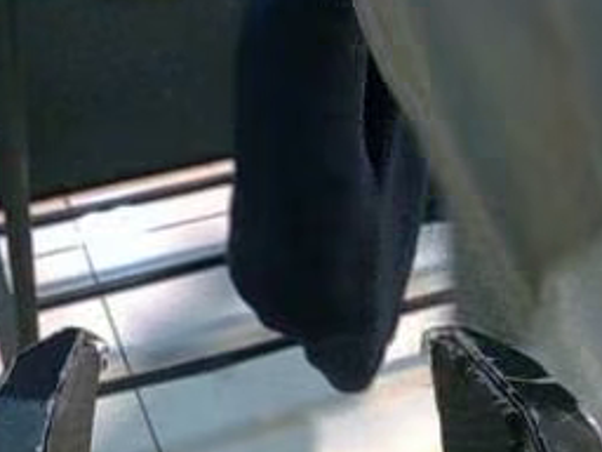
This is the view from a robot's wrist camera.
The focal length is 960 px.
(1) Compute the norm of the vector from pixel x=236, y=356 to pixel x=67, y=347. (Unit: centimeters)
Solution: 95.4 cm
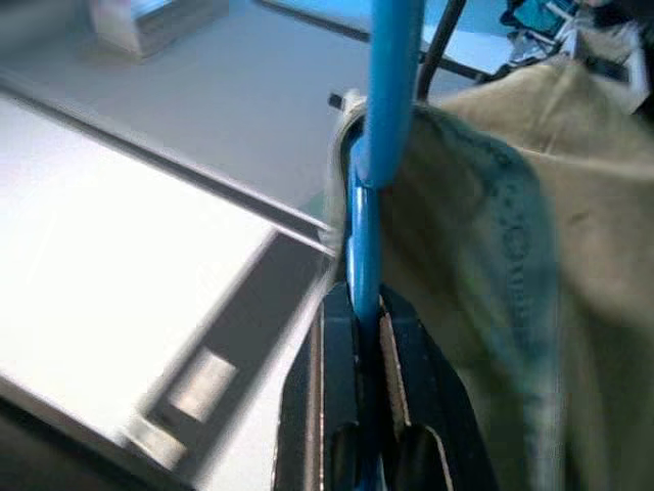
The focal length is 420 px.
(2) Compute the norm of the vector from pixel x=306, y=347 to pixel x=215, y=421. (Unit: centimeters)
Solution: 85.5 cm
